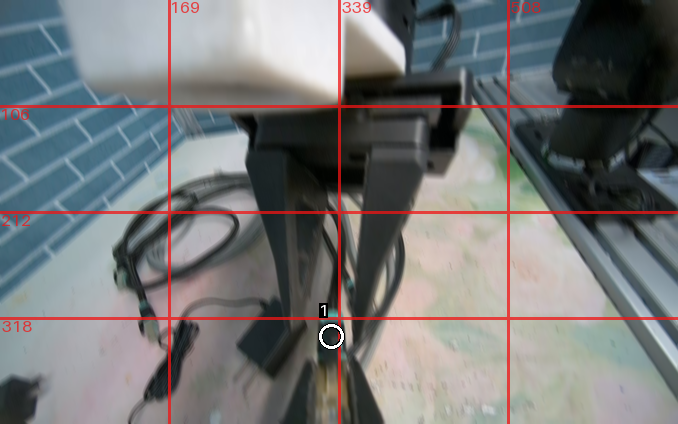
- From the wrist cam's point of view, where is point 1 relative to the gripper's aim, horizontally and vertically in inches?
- right: 0.1 inches / up: 0.3 inches
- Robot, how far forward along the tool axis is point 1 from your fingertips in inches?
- 0.3 inches
